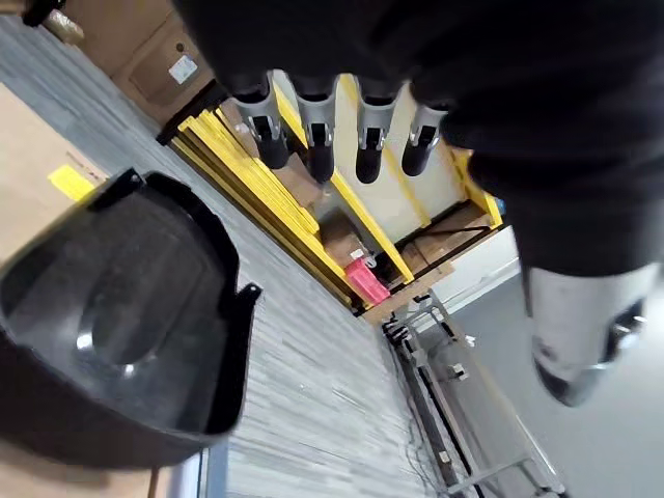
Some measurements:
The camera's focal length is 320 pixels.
| depth excess of pixel (x=106, y=121) over pixel (x=598, y=164) (metres) | 1.039 |
| farther target (pixel (x=256, y=445), pixel (x=222, y=76)) | pixel (x=256, y=445) |
| pixel (x=355, y=452) observed depth (metres) | 1.313 |
| 3D distance between pixel (x=106, y=121) and pixel (x=355, y=452) (metres) | 1.561 |
| depth to pixel (x=157, y=162) (metres) | 1.245 |
| pixel (x=598, y=164) to pixel (x=256, y=445) straight line (metres) | 0.996 |
| pixel (x=157, y=162) / pixel (x=222, y=76) distance (metres) | 1.375 |
